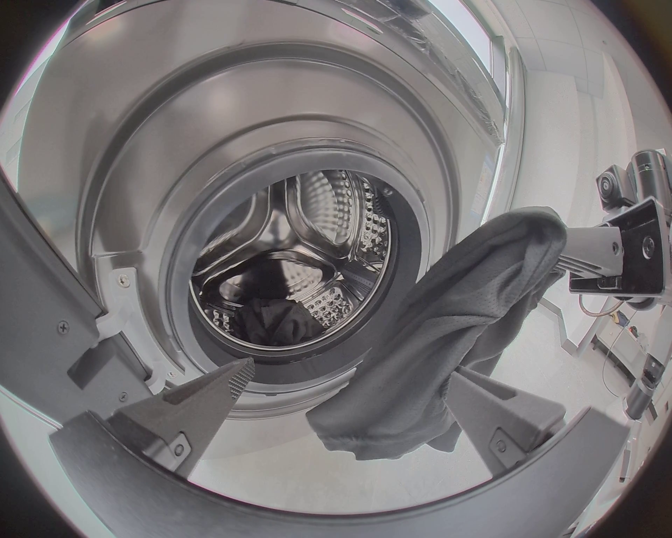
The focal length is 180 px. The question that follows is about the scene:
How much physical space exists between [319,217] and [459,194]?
33.4 centimetres

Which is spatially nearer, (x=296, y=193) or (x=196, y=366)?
(x=196, y=366)

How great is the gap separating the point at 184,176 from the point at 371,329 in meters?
0.333

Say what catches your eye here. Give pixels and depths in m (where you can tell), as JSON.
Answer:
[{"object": "cloth", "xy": [448, 330]}, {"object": "dark garment", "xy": [276, 318], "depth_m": 0.387}]

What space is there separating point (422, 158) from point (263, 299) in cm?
46.5

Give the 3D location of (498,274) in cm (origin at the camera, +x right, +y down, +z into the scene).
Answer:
(8.6, 0.3, 7.6)

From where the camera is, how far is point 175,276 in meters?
0.104

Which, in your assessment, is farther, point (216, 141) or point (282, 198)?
point (282, 198)

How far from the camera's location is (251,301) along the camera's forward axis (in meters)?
0.473

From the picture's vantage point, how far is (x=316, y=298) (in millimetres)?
574

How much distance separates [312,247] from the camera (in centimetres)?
49.6

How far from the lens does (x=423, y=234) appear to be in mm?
223

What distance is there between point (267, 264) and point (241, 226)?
0.436ft

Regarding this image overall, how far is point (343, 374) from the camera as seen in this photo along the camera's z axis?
0.956 ft

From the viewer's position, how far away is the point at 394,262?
0.301 metres

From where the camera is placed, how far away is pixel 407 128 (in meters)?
0.138

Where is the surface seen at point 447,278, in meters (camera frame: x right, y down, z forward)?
(0.068, 0.006, 0.099)

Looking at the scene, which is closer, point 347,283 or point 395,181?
point 395,181
